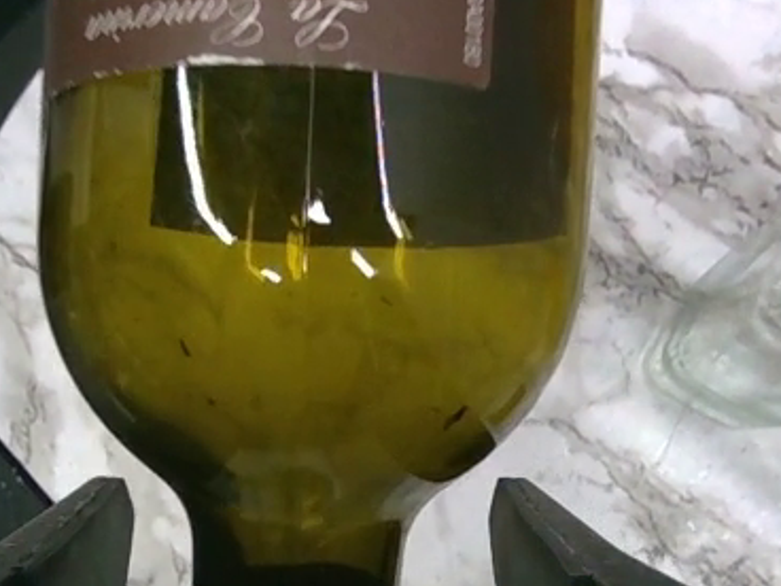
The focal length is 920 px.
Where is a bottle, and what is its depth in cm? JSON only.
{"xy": [325, 15], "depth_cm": 9.1}
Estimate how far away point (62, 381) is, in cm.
44.5
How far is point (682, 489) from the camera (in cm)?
39.8
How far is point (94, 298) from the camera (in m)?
0.108
